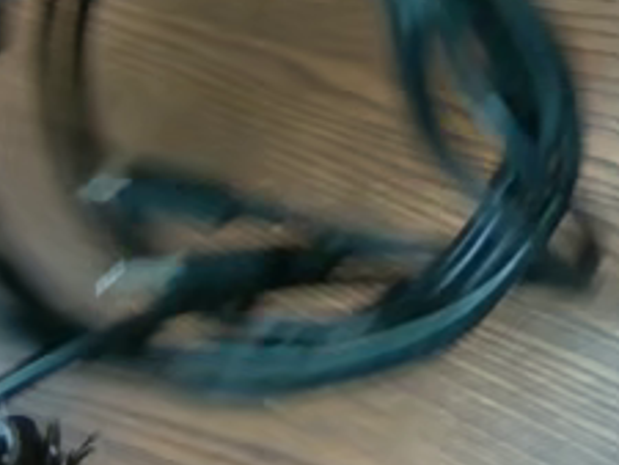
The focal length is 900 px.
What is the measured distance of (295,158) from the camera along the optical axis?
0.42m

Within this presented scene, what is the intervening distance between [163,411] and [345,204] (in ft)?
0.48

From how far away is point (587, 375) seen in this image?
1.114ft

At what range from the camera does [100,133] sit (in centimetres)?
49.8

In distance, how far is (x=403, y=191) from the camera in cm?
38.8

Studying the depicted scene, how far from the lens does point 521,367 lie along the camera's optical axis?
356 mm

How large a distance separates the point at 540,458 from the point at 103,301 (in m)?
0.25

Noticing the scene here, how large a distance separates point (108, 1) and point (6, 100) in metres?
0.10

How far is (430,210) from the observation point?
1.245 feet

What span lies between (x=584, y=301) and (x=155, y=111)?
0.25 meters

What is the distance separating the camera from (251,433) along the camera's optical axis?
43.6 cm

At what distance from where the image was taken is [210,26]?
0.45 meters

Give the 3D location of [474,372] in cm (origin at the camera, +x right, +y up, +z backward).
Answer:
(6.9, -5.7, -36.8)

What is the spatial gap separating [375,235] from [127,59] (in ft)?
0.59

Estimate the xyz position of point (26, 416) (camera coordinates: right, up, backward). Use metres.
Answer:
(-0.153, -0.100, -0.529)

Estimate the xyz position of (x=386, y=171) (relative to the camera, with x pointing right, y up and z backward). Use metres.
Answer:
(0.035, 0.027, -0.392)

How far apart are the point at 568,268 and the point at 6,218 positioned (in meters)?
0.34

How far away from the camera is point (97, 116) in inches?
19.66
